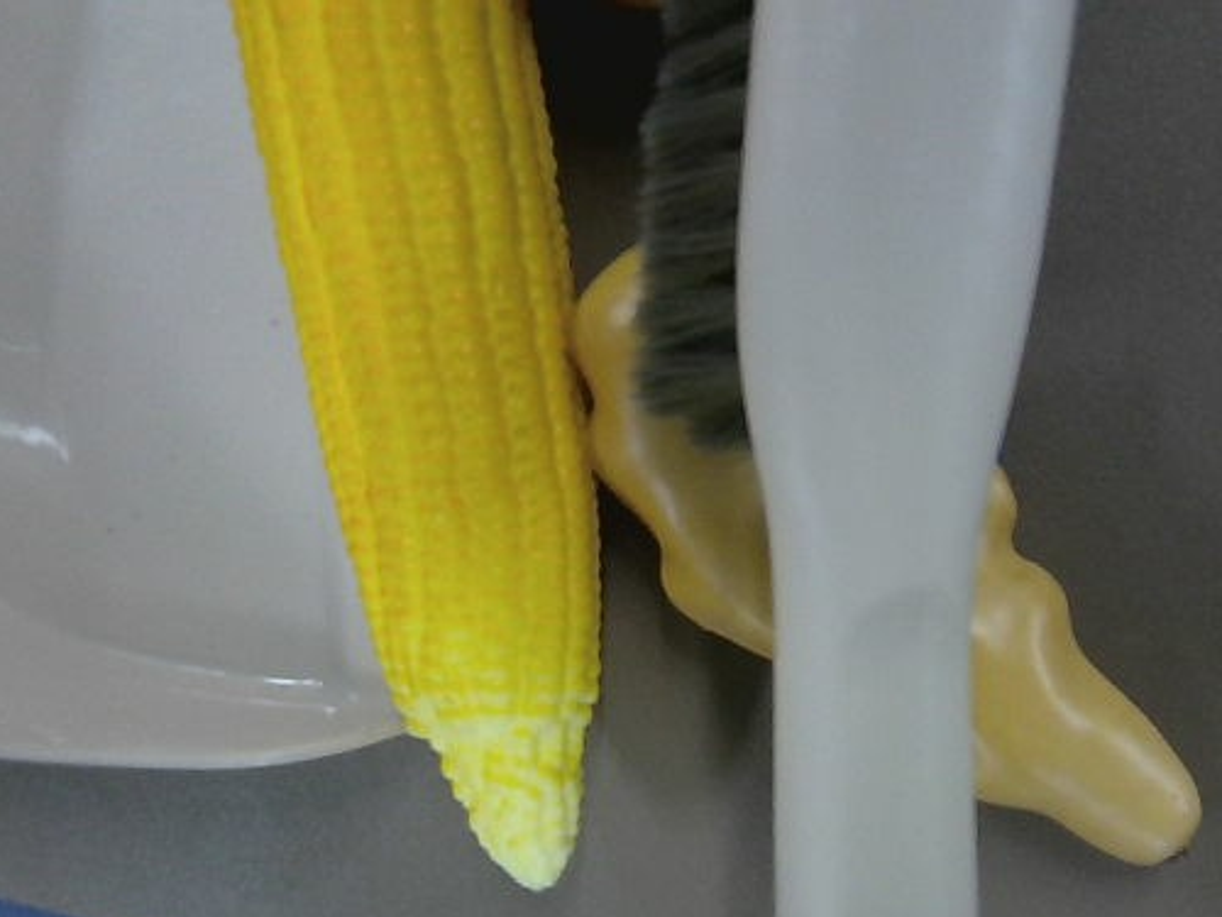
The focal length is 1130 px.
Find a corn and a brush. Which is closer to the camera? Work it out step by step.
Corn: pixel (399, 108), depth: about 17.7 cm
Brush: pixel (873, 299), depth: about 10.6 cm
Comparison: 10.6 < 17.7
Closer: brush
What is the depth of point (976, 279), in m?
0.106
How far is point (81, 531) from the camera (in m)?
0.256
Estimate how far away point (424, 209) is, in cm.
18.0
